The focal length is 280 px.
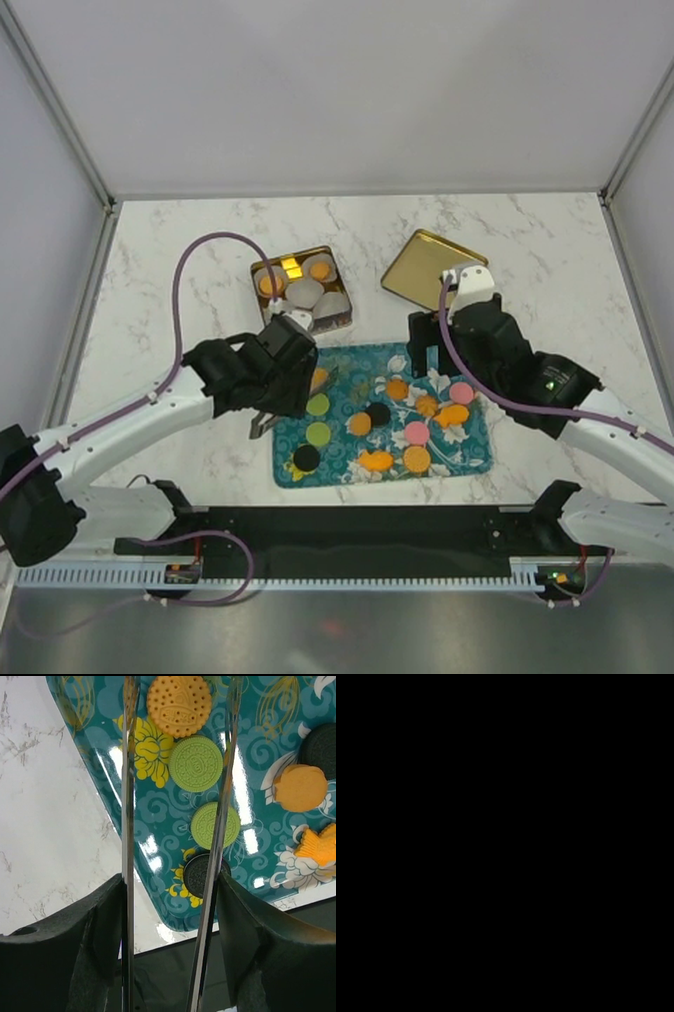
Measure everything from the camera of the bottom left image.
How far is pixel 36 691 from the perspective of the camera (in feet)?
0.69

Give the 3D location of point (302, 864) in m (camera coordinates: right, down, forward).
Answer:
(0.136, 0.021, 0.273)

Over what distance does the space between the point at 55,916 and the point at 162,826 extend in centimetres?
16.9

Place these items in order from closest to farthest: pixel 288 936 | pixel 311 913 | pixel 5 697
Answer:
1. pixel 288 936
2. pixel 5 697
3. pixel 311 913

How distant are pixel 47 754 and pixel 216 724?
0.14 metres

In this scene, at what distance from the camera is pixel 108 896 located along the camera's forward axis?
10.8 centimetres

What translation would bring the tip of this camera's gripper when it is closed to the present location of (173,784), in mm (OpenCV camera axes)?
(4, -71, 87)

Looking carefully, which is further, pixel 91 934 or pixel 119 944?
pixel 119 944

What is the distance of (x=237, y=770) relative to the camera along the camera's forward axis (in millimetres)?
234

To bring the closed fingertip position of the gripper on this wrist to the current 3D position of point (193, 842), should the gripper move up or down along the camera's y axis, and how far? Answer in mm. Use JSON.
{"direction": "up", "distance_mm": 21}

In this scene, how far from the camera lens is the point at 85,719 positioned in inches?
8.49

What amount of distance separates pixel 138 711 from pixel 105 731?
0.03 m

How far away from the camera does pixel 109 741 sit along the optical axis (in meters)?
0.22

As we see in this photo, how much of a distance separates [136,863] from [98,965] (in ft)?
0.53

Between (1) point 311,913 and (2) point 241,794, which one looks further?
(1) point 311,913

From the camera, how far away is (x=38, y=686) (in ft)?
0.69

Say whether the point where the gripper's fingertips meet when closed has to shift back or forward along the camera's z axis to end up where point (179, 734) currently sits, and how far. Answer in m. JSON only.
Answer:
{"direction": "forward", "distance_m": 0.063}

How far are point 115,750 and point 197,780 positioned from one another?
2.81 inches

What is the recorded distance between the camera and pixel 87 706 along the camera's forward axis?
212mm

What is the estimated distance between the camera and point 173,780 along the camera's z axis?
23.5cm

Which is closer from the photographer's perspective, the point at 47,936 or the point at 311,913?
the point at 47,936

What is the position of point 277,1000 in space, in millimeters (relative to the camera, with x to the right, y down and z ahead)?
(27, 39, 66)

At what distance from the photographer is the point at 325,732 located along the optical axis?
0.702 ft

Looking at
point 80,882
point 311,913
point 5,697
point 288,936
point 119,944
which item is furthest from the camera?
point 311,913

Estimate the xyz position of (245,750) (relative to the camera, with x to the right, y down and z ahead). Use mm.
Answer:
(65, -78, 228)

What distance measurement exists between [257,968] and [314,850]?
0.21 meters

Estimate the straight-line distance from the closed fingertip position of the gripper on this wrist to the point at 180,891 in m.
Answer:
0.13
